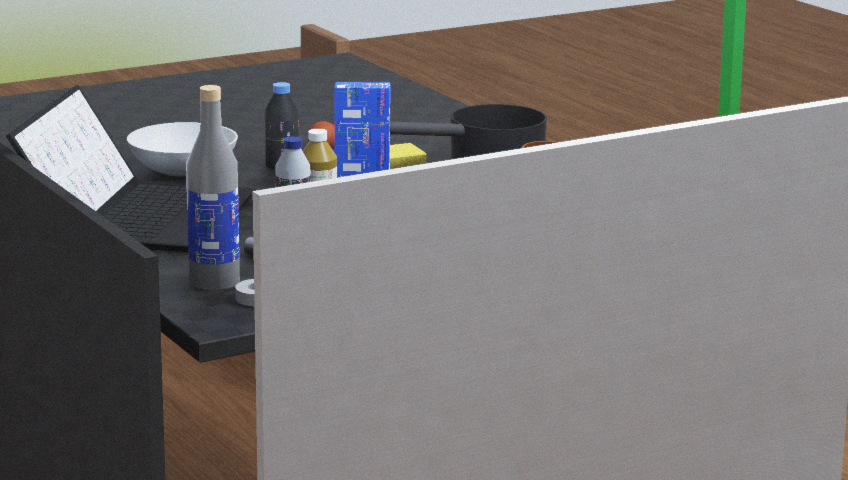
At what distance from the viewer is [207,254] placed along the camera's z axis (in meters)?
3.123

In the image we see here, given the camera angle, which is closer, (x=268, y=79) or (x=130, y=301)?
(x=130, y=301)

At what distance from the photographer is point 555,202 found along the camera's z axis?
290.0 cm

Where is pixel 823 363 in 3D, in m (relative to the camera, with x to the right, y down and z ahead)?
(0.618, 0.191, 3.255)

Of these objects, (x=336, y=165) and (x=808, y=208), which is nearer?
(x=808, y=208)

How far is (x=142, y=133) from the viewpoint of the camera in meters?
3.751

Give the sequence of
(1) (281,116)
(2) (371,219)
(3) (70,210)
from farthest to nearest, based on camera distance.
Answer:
(1) (281,116) → (3) (70,210) → (2) (371,219)

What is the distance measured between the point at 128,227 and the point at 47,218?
0.766 ft

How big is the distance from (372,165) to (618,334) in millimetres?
684

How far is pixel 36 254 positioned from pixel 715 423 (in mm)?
1067

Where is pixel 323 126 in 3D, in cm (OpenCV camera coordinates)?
(-18.2, -20.5, 380.1)

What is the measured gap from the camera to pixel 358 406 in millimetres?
2829

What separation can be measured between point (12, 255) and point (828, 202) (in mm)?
1274

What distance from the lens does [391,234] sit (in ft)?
9.111

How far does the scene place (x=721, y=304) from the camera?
311.1 cm

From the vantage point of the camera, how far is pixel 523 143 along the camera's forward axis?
144.00 inches

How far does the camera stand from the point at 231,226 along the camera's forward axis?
10.245 ft
